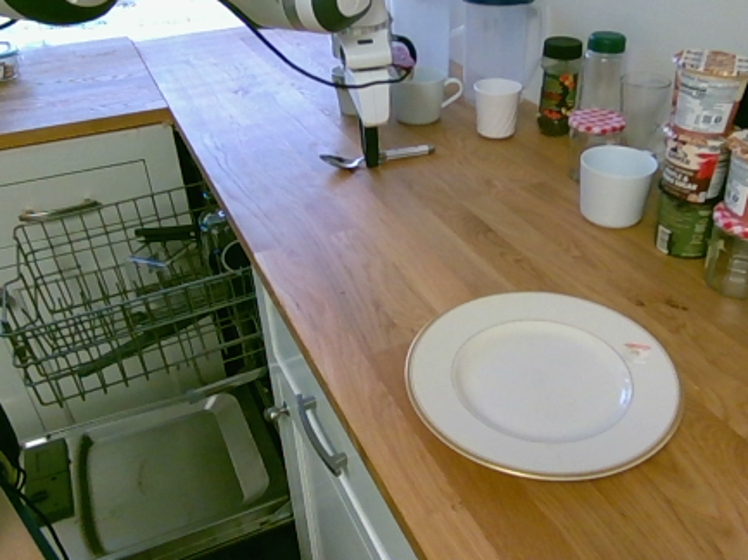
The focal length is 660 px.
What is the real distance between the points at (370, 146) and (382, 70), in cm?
13.9
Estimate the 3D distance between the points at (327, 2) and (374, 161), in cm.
28.0
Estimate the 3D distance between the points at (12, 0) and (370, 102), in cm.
48.6
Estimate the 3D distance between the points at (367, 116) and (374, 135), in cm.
8.6
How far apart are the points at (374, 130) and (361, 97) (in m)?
0.10
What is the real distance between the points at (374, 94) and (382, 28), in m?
0.10
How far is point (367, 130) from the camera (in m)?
1.00
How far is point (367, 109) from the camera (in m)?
0.92
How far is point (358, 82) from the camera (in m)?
0.90
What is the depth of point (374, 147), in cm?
102.1
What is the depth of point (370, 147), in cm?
102.0
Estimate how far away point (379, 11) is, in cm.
91.8
